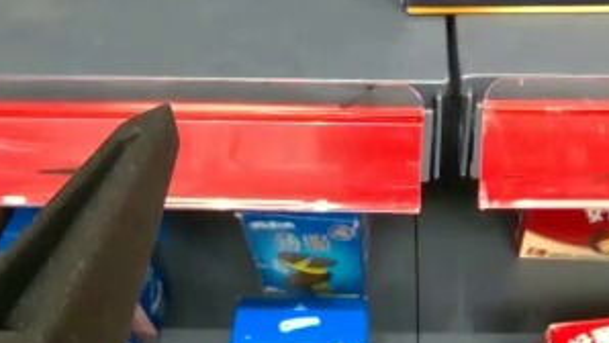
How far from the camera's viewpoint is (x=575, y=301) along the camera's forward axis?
583 millimetres

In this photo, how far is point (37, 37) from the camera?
264mm

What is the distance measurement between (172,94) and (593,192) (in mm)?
153

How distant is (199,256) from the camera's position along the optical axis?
0.654m

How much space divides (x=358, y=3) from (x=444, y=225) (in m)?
0.414

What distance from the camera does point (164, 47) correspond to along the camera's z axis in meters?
0.254

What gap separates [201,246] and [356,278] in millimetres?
169

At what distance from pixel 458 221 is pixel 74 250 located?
22.47 inches

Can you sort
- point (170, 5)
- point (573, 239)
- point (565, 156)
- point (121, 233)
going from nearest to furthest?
point (121, 233)
point (565, 156)
point (170, 5)
point (573, 239)

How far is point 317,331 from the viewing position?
1.572 feet

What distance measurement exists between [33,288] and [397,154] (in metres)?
0.160

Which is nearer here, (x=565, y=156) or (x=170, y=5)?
(x=565, y=156)

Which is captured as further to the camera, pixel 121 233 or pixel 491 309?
pixel 491 309

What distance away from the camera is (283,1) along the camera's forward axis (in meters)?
0.262

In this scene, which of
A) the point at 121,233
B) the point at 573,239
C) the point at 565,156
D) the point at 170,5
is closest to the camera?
the point at 121,233

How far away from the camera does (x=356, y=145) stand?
233 millimetres

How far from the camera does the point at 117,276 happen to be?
0.327 feet

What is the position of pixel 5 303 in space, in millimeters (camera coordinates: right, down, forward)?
(-36, 16, 86)

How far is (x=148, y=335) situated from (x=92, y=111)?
1.360ft

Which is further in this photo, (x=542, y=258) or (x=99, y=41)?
(x=542, y=258)

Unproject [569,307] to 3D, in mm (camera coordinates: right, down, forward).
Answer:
(239, 123, 581)

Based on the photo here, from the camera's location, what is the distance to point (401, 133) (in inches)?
8.97

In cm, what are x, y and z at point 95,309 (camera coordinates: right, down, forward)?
(-2.7, 1.8, 9.2)
